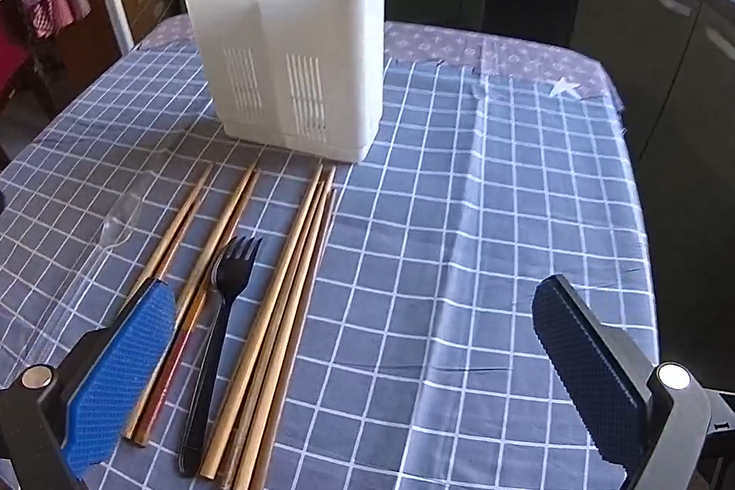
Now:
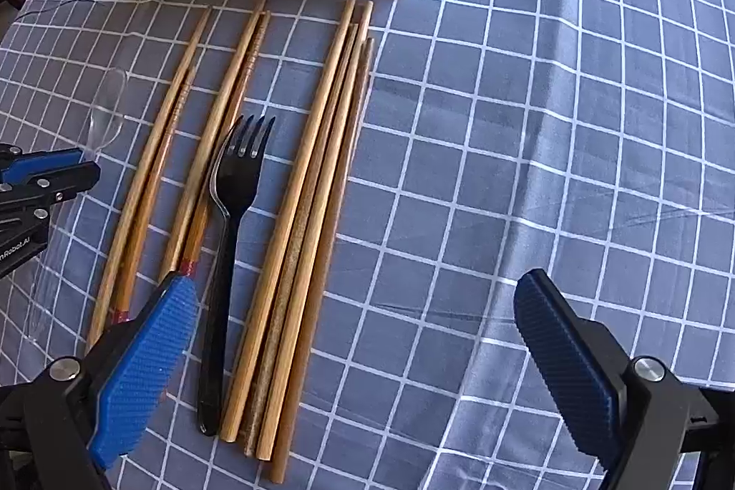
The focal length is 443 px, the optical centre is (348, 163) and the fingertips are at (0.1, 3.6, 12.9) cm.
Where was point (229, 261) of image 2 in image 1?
[221, 334]
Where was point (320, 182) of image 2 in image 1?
[296, 279]
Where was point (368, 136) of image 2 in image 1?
[331, 252]
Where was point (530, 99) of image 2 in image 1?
[447, 226]
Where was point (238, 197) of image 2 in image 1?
[231, 288]
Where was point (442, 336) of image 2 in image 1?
[392, 382]
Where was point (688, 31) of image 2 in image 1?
[566, 174]
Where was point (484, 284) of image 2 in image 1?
[421, 343]
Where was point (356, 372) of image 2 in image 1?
[323, 415]
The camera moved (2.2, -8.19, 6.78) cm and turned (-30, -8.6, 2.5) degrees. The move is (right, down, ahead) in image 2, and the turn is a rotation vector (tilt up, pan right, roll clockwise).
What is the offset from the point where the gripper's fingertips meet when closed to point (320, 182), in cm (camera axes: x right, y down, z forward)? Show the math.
Same point in image 1: (296, 279)
Lens distortion: small
Corrected for the turn = (296, 279) rotated by (30, 8.6, -2.5) degrees = (364, 42)
Parallax in y = 42 - 182 = -140 px
Pixels from centre = 42 - 163 = -121 px
Depth = (focal length * move down - pixels from centre * move ahead) / parallax = (443 * (-8.19) - (-121) * 6.78) / (-140) = (-3628.17 - (-820.38)) / (-140) = -2807.79 / (-140) = 20.1 cm
Right of the camera = (x - centre x) * depth / focal length = (320 - 348) * 20.1 / 443 = -1.3 cm
Down from the camera = (y - centre y) * depth / focal length = (182 - 163) * 20.1 / 443 = 0.9 cm
From the fingertips = (right, down, depth) - fingertips = (-1.3, 0.9, 20.1) - (0.1, 3.6, 12.9) = (-1.4, -2.7, 7.2) cm
Between the fingers? no
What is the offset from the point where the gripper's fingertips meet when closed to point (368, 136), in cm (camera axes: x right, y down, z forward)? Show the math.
Same point in image 1: (331, 252)
Lens distortion: small
Corrected for the turn = (331, 252) rotated by (30, 8.6, -2.5) degrees = (399, 12)
Parallax in y = 12 - 136 = -124 px
Pixels from centre = 12 - 163 = -151 px
Depth = (focal length * move down - pixels from centre * move ahead) / parallax = (443 * (-8.19) - (-151) * 6.78) / (-124) = (-3628.17 - (-1023.78)) / (-124) = -2604.39 / (-124) = 21.0 cm
Right of the camera = (x - centre x) * depth / focal length = (368 - 348) * 21.0 / 443 = 0.9 cm
Down from the camera = (y - centre y) * depth / focal length = (136 - 163) * 21.0 / 443 = -1.3 cm
From the fingertips = (right, down, depth) - fingertips = (0.9, -1.3, 21.0) - (0.1, 3.6, 12.9) = (0.8, -4.9, 8.1) cm
Between the fingers? no
